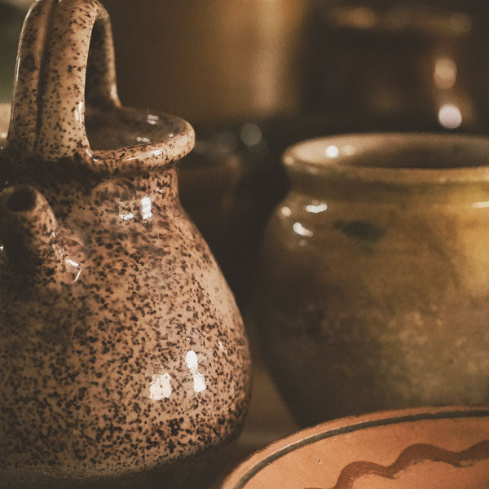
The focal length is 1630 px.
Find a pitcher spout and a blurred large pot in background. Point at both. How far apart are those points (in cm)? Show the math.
Pitcher spout: at (31, 235), depth ≈ 74.6 cm
Blurred large pot in background: at (200, 14), depth ≈ 134.8 cm
Difference in the image plane ≈ 21.3 cm
Depth difference = 134.8 − 74.6 = 60.2 cm
Distance = √(difference in the image plane² + depth difference²) = √(21.3² + 60.2²) = 63.9 cm
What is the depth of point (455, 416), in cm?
83.0
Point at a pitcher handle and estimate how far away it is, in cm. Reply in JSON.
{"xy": [62, 78], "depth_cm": 75.8}
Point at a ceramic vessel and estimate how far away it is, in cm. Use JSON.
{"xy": [63, 316], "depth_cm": 76.8}
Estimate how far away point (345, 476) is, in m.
0.798
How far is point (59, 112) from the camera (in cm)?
75.7
